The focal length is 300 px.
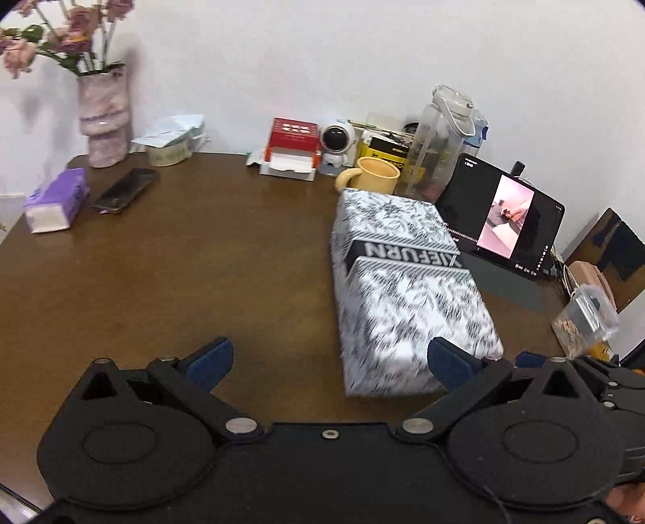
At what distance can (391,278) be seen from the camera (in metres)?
0.334

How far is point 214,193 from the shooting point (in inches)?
21.67

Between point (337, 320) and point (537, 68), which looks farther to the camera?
point (537, 68)

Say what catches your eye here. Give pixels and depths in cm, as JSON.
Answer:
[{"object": "brown table", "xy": [182, 262], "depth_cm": 41.4}]

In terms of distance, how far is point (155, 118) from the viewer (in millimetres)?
582

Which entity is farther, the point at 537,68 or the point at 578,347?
the point at 537,68

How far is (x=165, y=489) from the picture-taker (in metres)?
0.036

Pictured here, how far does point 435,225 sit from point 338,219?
15.3 cm

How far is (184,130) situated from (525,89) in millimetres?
906

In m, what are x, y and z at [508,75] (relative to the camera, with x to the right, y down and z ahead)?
(0.481, -0.512, 0.597)

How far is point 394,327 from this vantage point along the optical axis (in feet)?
0.936

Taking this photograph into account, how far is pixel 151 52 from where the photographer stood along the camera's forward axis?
1.528 feet

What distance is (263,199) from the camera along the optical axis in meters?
0.569

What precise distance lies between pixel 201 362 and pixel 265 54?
66.6 centimetres

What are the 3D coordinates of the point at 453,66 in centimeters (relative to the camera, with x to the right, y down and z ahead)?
(30.1, -48.9, 58.6)

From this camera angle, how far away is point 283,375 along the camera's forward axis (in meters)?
0.334

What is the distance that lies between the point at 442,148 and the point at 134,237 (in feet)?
1.990

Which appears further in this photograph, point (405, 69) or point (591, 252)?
point (591, 252)
